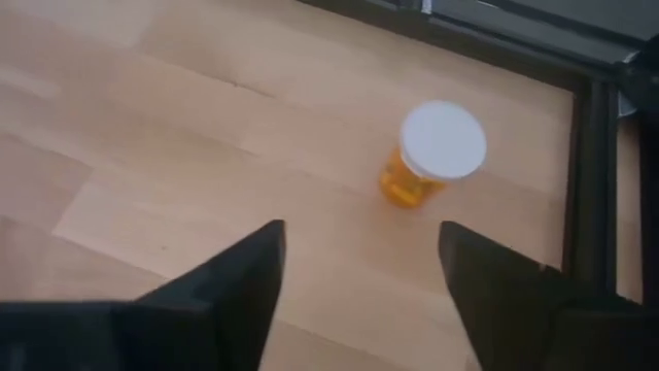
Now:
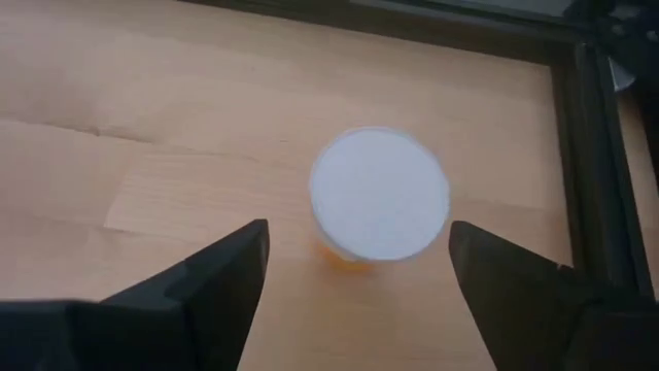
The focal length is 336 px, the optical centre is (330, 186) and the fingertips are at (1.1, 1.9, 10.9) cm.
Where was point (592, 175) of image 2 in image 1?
[588, 174]
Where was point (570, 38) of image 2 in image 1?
[590, 73]
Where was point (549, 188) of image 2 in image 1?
[555, 180]
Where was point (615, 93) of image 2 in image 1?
[617, 118]
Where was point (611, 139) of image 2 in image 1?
[608, 152]
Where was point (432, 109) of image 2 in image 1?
[475, 108]
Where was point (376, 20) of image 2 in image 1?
[442, 37]
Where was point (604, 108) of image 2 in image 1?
[607, 129]
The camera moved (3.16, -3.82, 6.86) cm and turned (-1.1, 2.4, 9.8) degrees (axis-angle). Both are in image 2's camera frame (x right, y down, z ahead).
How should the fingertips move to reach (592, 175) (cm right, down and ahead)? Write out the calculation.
Match in image 1: (588, 174)
Lens distortion: small
With the camera's turn undone = (588, 174) rotated by (1.1, -2.4, -9.8) degrees = (561, 127)
Disparity in y = 127 - 175 = -48 px
Pixels from centre = 127 - 186 = -59 px
Depth = (focal length * move down - pixels from centre * move ahead) / disparity = (336 * (-3.82) - (-59) * 6.86) / (-48) = (-1283.52 - (-404.74)) / (-48) = -878.78 / (-48) = 18.3 cm
Right of the camera ~ 14.5 cm
Down from the camera ~ -0.6 cm
Offset = (right, down, depth) - fingertips = (14.5, -0.6, 18.3) - (1.1, 1.9, 10.9) = (13.4, -2.5, 7.4) cm
Is that point where the fingertips would close? no
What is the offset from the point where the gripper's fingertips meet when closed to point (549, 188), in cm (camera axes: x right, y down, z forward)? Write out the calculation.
Match in image 1: (555, 180)
Lens distortion: small
With the camera's turn undone = (555, 180) rotated by (1.1, -2.4, -9.8) degrees = (531, 138)
Disparity in y = 138 - 188 = -50 px
Pixels from centre = 138 - 186 = -48 px
Depth = (focal length * move down - pixels from centre * move ahead) / disparity = (336 * (-3.82) - (-48) * 6.86) / (-50) = (-1283.52 - (-329.28)) / (-50) = -954.24 / (-50) = 19.1 cm
Right of the camera = (x - centre x) * depth / focal length = (549 - 330) * 19.1 / 336 = 12.4 cm
Down from the camera = (y - centre y) * depth / focal length = (188 - 186) * 19.1 / 336 = 0.1 cm
Offset = (right, down, depth) - fingertips = (12.4, 0.1, 19.1) - (1.1, 1.9, 10.9) = (11.3, -1.8, 8.2) cm
Is that point where the fingertips would close? no
